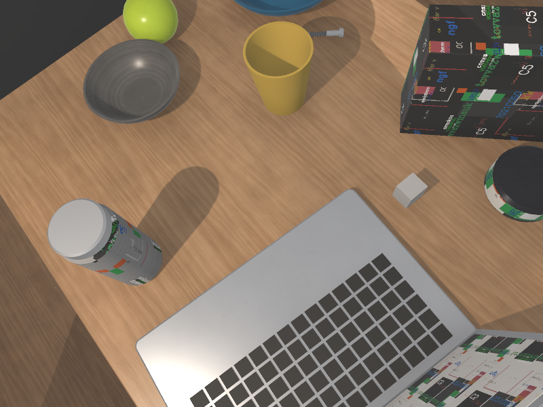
Q1. Find the distance between the bowl at <132, 81> and the camera. Measure in inches.
A1. about 23.8 in

Q2. How much extra depth does the laptop at <336, 330> have over the jar at <103, 242> in inches?
A2. about 2.9 in

Q3. What distance is there between the jar at <103, 242> and the bowl at <132, 81> in inches?
A3. about 12.5 in

Q4. In terms of distance to the camera, which is greater: point <214, 125> or point <332, 218>?
A4. point <214, 125>

Q5. Of the two, point <120, 249> and the bolt at <328, 33>, which one is farther back?
A5. the bolt at <328, 33>

Q6. From this vantage point, how far off is point <303, 110> in inches?
A6. about 22.2 in

Q7. Depth reading at point <117, 7> in inches?
A7. about 35.2 in

Q8. please estimate depth for point <339, 397>
Measure in inches.
A8. about 16.7 in

